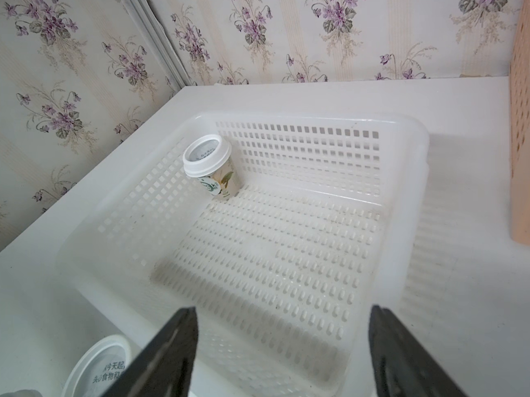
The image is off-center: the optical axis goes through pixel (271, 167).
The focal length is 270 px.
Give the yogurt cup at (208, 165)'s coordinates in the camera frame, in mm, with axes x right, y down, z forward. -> (-95, -1, 382)
